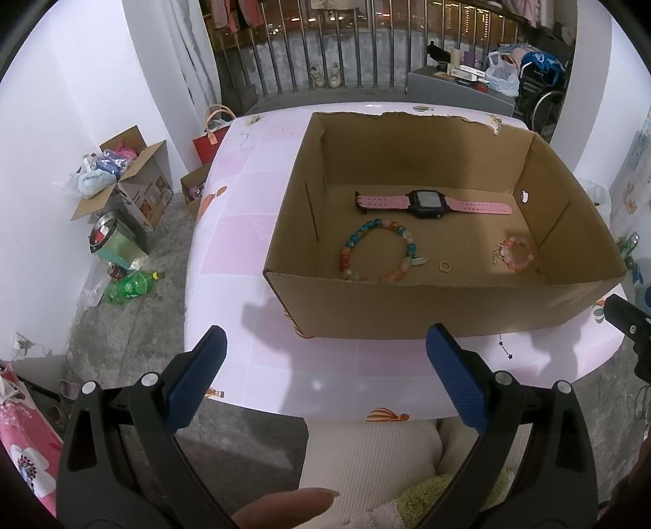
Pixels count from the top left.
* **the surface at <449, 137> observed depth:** 0.273 m
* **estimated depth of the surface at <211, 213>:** 0.334 m
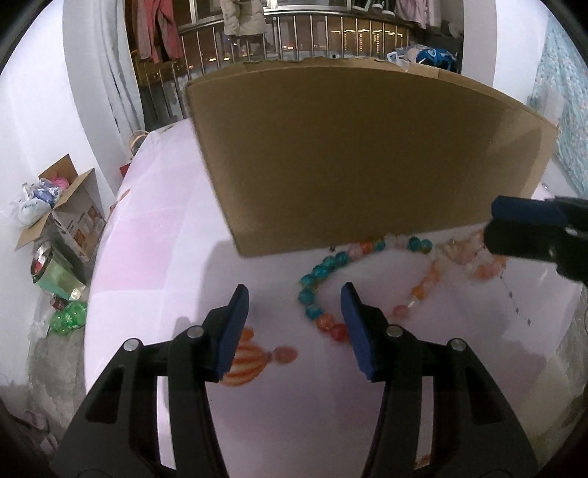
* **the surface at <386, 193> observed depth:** 0.125 m
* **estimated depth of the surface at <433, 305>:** 0.118 m
